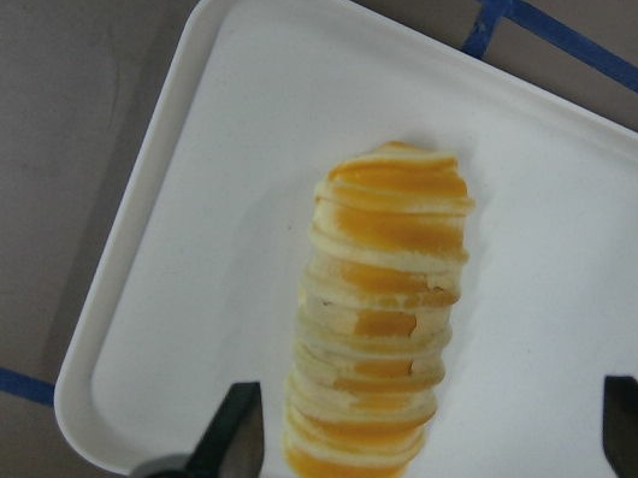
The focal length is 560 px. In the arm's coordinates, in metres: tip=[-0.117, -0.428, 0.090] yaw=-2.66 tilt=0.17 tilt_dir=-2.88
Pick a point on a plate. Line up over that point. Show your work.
Plate: at (621, 261)
Where the gripper would land: (395, 320)
Gap right in the image ≈ 0.119 m
Gap up in the image ≈ 0.002 m
Image right, in the arm's axes = (cos(yaw), sin(yaw)) = (cos(-2.66), sin(-2.66)) = (-0.886, -0.463)
Image up, in the arm's axes = (-sin(yaw), cos(yaw)) = (0.463, -0.886)
Move = gap right × image right + gap up × image up = 0.119 × (-0.886, -0.463) + 0.002 × (0.463, -0.886) = (-0.105, -0.057) m
Goal = tip + move = (-0.117, -0.428) + (-0.105, -0.057) = (-0.222, -0.485) m
Length of the move = √((-0.105)² + (-0.057)²) = 0.119 m
Lined up to begin with (within 0.02 m)? 0.119 ≥ 0.02, so no
